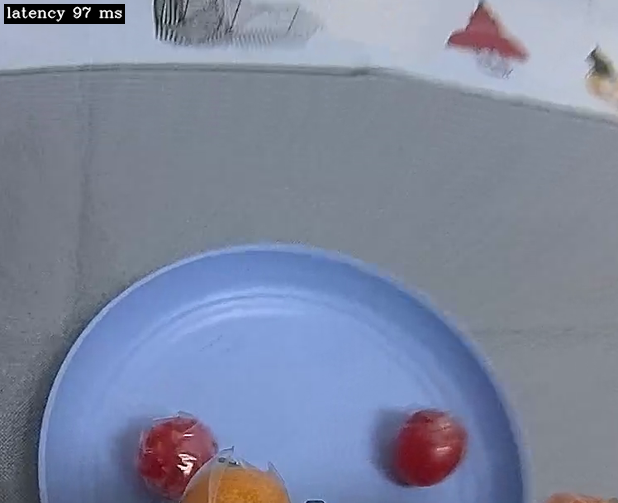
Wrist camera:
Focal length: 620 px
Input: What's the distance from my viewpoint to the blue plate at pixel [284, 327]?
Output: The camera is 27.1 centimetres from the blue plate at pixel [284, 327].
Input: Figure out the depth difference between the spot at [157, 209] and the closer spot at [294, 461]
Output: The spot at [157, 209] sits 7.3 centimetres further back.
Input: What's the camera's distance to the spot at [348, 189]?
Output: The depth is 34.9 centimetres.
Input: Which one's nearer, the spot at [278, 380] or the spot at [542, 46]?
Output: Closer: the spot at [278, 380]
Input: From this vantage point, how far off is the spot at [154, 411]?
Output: It's 23.0 centimetres away.
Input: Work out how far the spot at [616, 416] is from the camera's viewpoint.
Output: 29.4 centimetres, roughly.
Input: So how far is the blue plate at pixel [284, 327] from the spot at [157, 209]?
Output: Around 9.4 centimetres, point to point.
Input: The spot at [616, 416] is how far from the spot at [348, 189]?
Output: My estimate is 19.5 centimetres.
